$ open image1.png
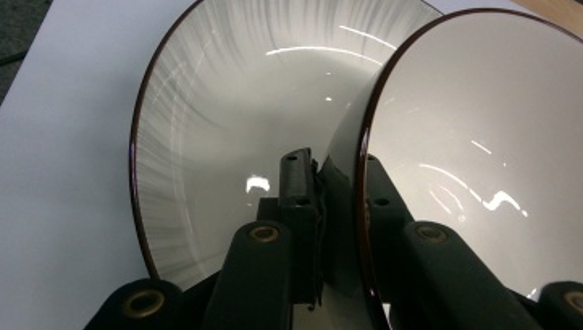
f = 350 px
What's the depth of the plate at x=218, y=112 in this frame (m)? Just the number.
0.126
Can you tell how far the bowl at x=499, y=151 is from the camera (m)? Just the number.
0.162
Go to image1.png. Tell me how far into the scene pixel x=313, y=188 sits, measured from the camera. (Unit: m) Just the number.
0.090
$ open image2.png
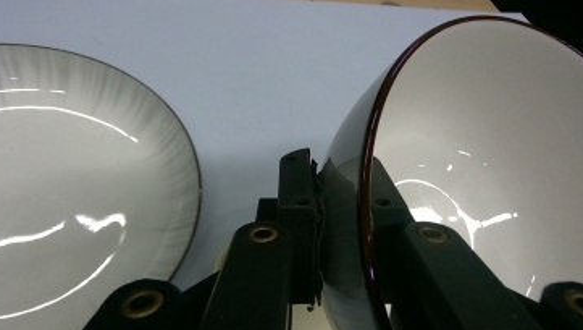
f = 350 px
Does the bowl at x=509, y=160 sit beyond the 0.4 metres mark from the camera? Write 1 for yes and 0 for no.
0
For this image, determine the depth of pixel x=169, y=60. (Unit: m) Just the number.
0.275
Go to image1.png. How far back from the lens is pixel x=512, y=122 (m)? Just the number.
0.155
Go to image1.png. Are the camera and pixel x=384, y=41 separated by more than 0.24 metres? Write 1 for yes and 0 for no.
0
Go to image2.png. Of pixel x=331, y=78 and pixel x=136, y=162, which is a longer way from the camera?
pixel x=331, y=78
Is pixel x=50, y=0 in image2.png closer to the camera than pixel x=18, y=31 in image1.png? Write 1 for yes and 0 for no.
1
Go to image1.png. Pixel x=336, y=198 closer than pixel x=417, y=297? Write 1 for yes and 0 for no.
0
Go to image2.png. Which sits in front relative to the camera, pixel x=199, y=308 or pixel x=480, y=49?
pixel x=199, y=308
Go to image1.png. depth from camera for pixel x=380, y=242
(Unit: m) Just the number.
0.074
